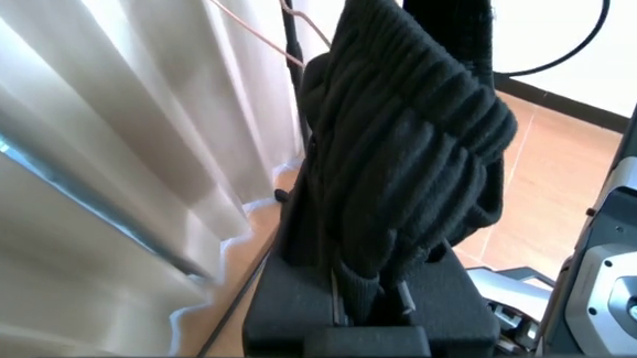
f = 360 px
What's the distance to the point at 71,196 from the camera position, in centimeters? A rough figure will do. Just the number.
67
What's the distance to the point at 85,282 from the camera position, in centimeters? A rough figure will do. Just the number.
83
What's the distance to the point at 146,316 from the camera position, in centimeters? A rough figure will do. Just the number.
109
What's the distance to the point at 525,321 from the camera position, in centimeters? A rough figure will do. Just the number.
99
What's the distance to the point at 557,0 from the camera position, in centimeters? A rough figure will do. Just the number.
125
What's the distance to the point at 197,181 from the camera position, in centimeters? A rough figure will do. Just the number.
98
